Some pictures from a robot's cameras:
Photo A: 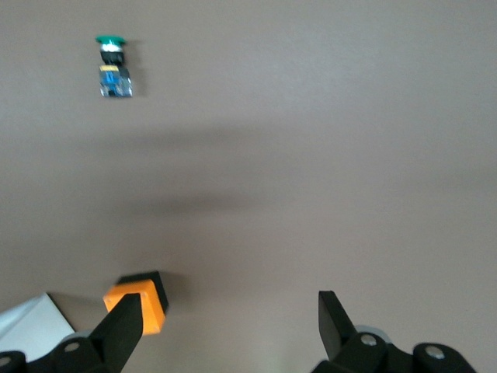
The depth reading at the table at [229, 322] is 0.564 m.
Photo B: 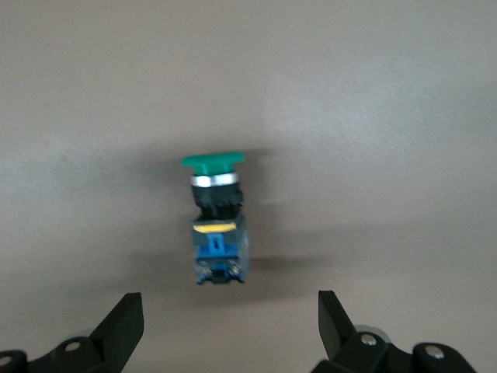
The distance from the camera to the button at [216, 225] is 0.184 m.
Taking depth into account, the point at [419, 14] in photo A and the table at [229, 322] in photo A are 0.584 m apart.
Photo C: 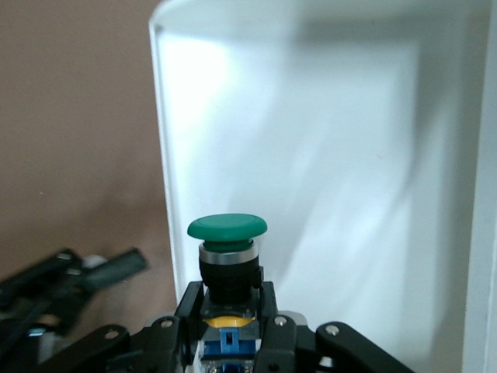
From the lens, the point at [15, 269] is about 0.283 m away.
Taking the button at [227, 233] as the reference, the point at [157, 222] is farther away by 0.138 m.
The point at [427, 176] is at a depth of 0.260 m.
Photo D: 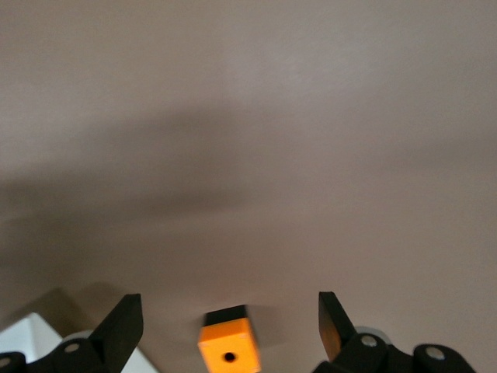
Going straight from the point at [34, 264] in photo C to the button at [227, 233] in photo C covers 0.175 m.
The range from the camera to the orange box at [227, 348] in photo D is 0.450 m.
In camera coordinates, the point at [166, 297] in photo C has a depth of 0.297 m.
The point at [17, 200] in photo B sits 0.229 m from the camera.
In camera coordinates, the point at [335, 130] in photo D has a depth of 0.411 m.
